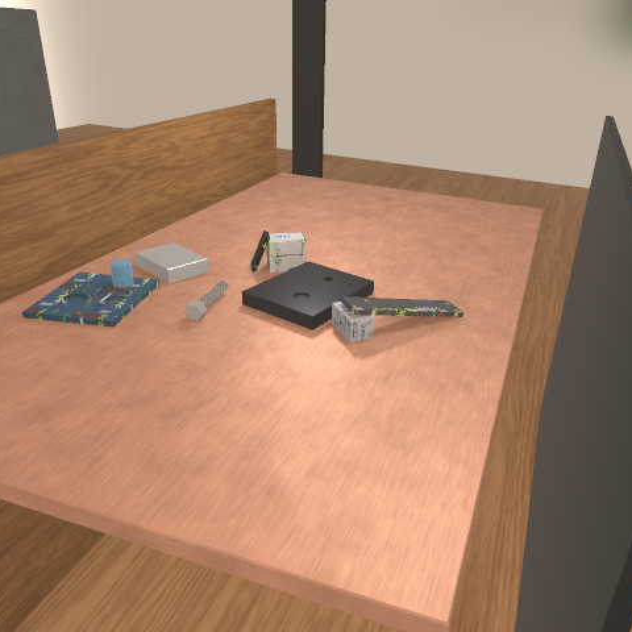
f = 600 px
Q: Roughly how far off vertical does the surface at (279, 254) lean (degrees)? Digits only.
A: 0
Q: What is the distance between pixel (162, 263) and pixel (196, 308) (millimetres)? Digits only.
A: 211
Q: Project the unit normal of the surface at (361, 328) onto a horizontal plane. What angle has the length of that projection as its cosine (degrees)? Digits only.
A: 1
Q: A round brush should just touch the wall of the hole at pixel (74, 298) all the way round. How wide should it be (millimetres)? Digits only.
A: 45
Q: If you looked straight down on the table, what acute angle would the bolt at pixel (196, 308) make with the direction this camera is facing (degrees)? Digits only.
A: 16
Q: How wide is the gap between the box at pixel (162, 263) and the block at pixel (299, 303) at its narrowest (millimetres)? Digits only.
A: 159
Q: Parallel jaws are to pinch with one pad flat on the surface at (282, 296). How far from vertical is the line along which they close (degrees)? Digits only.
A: 1
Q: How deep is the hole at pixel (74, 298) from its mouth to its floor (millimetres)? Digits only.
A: 8
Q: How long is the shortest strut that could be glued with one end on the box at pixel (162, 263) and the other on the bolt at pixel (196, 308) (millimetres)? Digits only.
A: 94
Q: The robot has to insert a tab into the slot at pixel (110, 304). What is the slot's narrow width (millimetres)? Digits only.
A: 32
